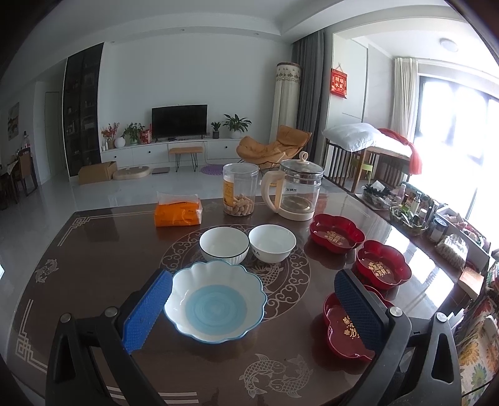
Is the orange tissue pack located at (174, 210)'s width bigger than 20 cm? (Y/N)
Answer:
N
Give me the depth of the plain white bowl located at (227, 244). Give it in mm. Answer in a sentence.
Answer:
The plain white bowl located at (227, 244) is at a depth of 457 mm.
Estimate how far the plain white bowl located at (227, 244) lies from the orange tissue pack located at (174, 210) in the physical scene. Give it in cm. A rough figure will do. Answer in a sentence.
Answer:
As the crow flies, the orange tissue pack located at (174, 210) to the plain white bowl located at (227, 244) is 21 cm.
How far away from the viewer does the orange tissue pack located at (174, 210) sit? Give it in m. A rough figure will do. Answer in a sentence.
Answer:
Relative to the camera, the orange tissue pack located at (174, 210) sits at a depth of 0.54 m.
